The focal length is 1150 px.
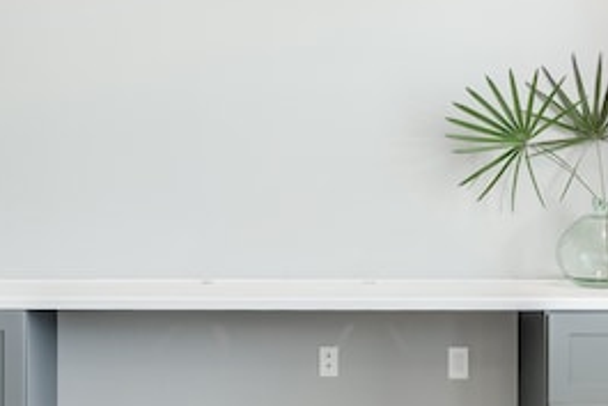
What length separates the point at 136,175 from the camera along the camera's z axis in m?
4.16

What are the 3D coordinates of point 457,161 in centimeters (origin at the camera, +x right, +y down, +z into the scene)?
(55, -15, 422)

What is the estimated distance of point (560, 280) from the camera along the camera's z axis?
4.23 m

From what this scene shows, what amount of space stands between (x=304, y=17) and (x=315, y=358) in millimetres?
1248

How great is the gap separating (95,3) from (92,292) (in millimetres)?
1097

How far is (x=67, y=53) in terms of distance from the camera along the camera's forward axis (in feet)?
13.6

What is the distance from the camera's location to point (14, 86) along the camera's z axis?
413cm

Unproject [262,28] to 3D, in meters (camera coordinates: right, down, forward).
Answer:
(-0.15, -0.64, 4.17)

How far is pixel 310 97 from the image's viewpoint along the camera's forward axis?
4188mm

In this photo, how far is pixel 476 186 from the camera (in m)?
4.24

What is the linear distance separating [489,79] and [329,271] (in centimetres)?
91

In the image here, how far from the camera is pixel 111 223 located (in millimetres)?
4159

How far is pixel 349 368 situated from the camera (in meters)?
4.23

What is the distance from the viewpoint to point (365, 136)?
4.20 m

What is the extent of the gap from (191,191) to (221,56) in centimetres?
51

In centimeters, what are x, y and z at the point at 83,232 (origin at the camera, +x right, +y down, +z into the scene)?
(-81, 11, 416)

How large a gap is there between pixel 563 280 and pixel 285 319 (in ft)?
3.31

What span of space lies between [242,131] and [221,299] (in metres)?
0.75
